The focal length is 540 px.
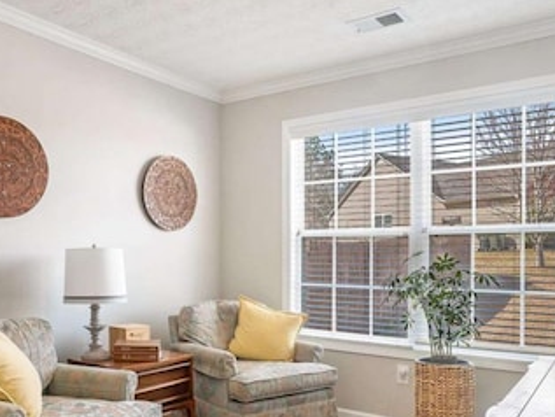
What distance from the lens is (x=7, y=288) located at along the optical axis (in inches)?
115

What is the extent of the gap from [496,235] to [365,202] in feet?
3.02

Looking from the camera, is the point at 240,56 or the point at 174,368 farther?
the point at 240,56

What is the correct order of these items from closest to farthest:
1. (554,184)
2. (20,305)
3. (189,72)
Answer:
(20,305)
(554,184)
(189,72)

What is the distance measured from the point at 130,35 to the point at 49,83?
0.60 metres

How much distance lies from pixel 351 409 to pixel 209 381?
3.93ft

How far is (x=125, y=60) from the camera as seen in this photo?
380 cm

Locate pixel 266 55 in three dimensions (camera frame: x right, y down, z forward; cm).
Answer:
(-9, -106, 393)

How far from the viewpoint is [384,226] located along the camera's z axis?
4.06 meters

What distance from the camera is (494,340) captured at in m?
3.64

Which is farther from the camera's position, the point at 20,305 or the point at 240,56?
the point at 240,56

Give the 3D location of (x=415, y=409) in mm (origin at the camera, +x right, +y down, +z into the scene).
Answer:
(843, 1248, 3378)

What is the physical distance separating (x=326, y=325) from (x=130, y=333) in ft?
5.61

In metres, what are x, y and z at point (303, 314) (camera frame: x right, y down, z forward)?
(0.18, 0.78, 3.93)

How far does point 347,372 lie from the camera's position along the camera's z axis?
4.01 m

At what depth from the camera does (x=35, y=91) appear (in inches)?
126

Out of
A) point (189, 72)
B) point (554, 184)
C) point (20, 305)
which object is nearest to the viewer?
point (20, 305)

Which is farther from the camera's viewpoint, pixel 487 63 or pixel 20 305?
pixel 487 63

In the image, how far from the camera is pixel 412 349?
3.80m

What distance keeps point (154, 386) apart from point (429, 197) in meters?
2.26

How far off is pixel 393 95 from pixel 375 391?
6.89ft

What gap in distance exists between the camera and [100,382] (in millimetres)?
2594

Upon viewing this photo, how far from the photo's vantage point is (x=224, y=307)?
13.0 ft
